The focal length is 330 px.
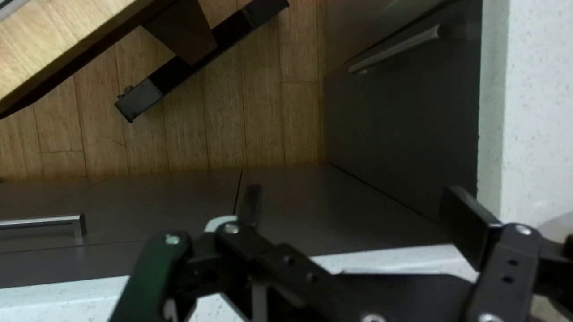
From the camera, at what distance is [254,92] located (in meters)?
1.138

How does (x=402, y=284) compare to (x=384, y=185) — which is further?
(x=384, y=185)

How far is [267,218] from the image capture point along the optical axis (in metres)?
0.515

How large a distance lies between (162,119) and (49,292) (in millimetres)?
898

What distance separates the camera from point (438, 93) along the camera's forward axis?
0.408 m

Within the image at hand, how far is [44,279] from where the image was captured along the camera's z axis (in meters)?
0.347

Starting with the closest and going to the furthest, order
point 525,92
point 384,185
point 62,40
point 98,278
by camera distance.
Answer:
point 525,92 < point 98,278 < point 62,40 < point 384,185

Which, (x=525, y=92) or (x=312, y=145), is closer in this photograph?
(x=525, y=92)

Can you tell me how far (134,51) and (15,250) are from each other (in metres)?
0.815

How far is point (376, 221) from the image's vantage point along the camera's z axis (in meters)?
0.468

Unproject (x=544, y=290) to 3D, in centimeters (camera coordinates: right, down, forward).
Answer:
(8.8, 4.4, 11.4)

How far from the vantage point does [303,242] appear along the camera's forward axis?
0.408 meters

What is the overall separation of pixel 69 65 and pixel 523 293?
531mm

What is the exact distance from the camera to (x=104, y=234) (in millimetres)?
485

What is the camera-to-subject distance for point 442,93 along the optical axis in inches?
15.80

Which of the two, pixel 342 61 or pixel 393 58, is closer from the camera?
pixel 393 58

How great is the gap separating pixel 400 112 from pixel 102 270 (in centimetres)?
46.0

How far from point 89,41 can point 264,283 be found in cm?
45.0

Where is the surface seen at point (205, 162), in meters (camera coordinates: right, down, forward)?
(-0.292, -0.002, 1.147)

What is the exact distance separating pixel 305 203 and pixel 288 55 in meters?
0.703

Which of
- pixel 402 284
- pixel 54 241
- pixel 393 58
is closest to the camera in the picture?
pixel 402 284

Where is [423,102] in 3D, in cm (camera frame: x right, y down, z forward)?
(18.4, -8.2, 45.0)

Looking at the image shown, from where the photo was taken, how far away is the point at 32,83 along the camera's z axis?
1.366 ft
